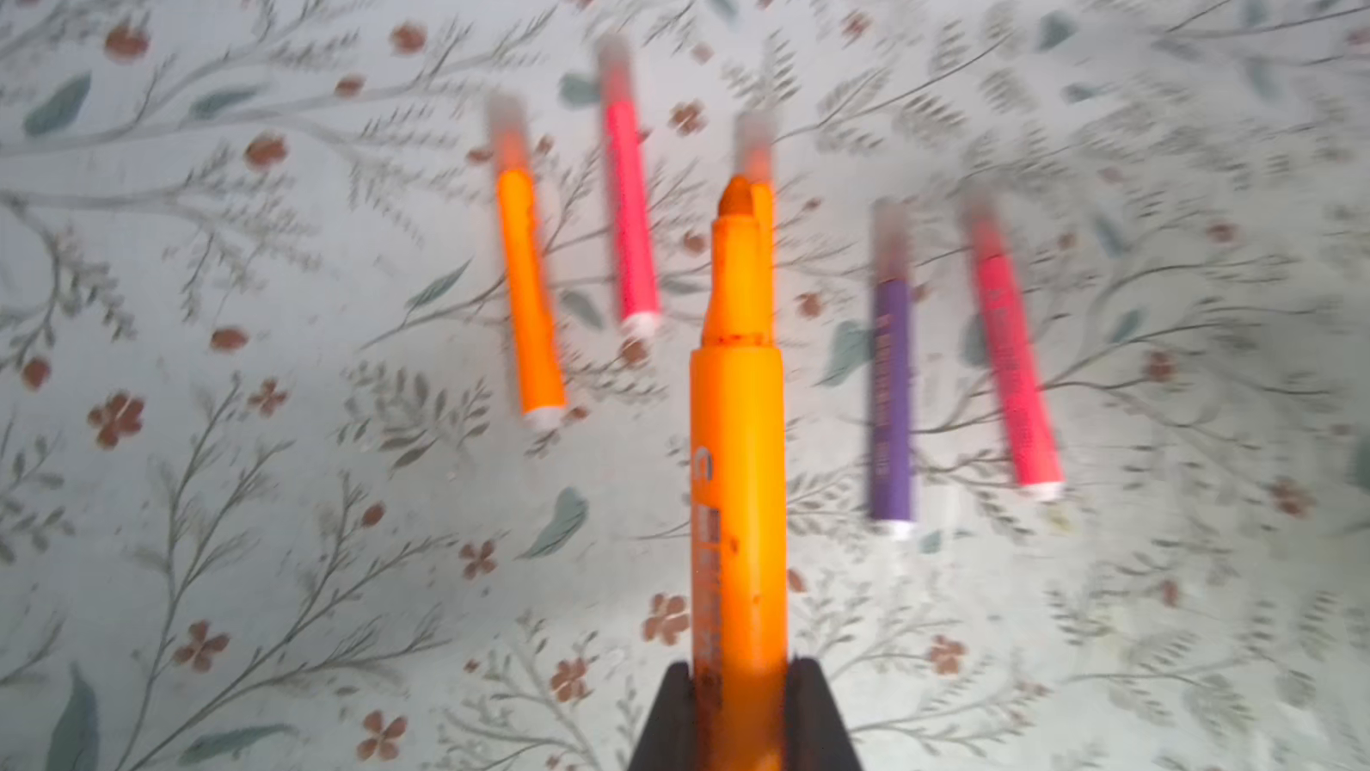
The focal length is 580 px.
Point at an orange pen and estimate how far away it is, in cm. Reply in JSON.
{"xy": [517, 193], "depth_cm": 22.9}
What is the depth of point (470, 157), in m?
0.245
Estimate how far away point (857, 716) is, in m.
0.205
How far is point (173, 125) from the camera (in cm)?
22.9
